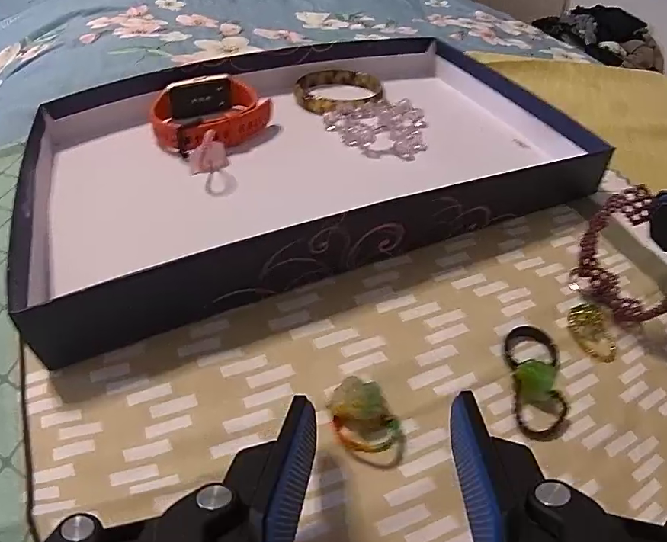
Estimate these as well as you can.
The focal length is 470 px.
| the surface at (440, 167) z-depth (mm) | 250 |
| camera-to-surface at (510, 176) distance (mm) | 194 |
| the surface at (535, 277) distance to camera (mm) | 193 |
